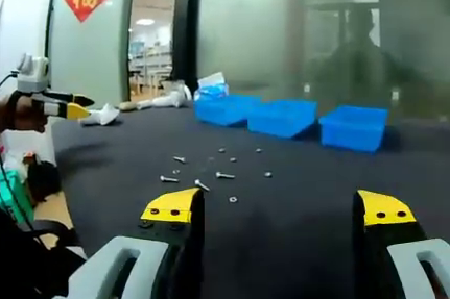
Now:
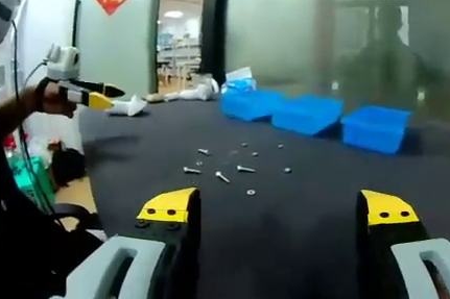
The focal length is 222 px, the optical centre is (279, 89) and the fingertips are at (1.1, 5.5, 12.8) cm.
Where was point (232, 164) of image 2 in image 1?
[210, 171]
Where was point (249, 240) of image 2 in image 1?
[237, 249]
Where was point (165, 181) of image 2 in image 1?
[143, 192]
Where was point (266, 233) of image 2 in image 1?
[255, 237]
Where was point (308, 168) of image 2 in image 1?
[288, 171]
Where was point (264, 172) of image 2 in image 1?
[244, 177]
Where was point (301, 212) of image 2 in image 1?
[287, 215]
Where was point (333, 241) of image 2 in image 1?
[326, 241]
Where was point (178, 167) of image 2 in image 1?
[154, 176]
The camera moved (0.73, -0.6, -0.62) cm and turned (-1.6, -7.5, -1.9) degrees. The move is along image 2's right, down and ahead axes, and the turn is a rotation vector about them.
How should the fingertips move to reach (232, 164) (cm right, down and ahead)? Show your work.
Match in image 1: (210, 171)
Lens distortion: too large to triangulate
Estimated depth ≈ 32.7 cm
Right of the camera ≈ -7.3 cm
Down from the camera ≈ 11.8 cm
Offset = (right, down, depth) - fingertips = (-7.3, 11.8, 32.7) - (1.1, 5.5, 12.8) = (-8.4, 6.3, 19.9) cm
If I closed now, would that point be between the fingertips? no
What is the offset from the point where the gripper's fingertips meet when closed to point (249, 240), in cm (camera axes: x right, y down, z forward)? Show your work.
Match in image 1: (237, 249)
Lens distortion: too large to triangulate
Estimated depth ≈ 17.2 cm
Right of the camera ≈ -2.9 cm
Down from the camera ≈ 14.2 cm
Offset = (right, down, depth) - fingertips = (-2.9, 14.2, 17.2) - (1.1, 5.5, 12.8) = (-4.0, 8.7, 4.4) cm
If I closed now, would that point be between the fingertips? no
